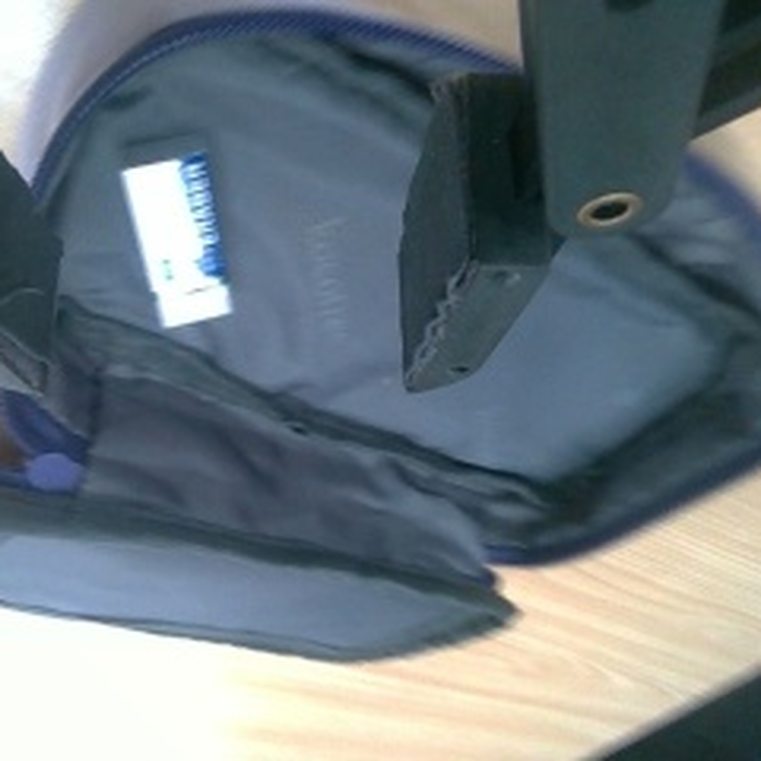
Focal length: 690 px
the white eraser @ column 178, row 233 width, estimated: 1.7 cm
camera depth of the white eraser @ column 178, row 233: 15.5 cm
